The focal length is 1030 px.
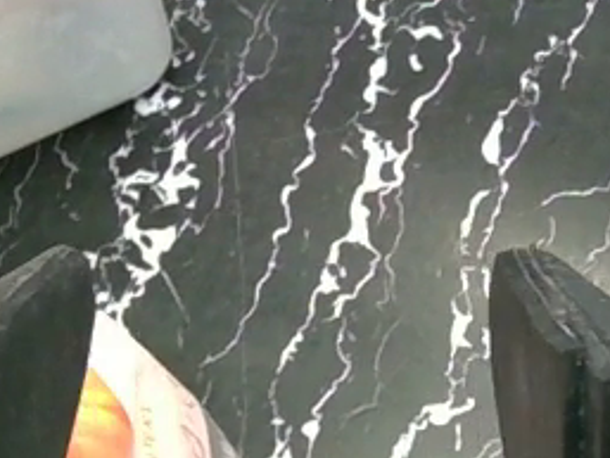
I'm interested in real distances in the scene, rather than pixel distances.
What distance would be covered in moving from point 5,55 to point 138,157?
9.6 cm

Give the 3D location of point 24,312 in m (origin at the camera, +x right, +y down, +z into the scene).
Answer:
(-0.031, 0.009, 0.116)

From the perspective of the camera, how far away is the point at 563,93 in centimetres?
51.3

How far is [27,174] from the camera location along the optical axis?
0.537 meters

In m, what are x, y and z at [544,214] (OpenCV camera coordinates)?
(0.114, -0.007, 0.484)

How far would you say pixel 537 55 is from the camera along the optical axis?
20.75 inches

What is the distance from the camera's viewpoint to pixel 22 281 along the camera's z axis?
0.419 feet

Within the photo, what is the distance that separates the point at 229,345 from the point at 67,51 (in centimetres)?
15.6

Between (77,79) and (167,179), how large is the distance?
0.219ft

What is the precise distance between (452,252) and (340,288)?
55 mm

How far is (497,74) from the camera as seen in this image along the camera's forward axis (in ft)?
1.720

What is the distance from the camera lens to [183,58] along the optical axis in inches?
22.00

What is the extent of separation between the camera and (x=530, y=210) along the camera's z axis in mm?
486

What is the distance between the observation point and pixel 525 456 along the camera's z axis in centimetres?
12.5

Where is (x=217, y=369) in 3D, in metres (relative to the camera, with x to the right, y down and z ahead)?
(-0.039, 0.062, 0.473)

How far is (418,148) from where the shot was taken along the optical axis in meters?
0.511
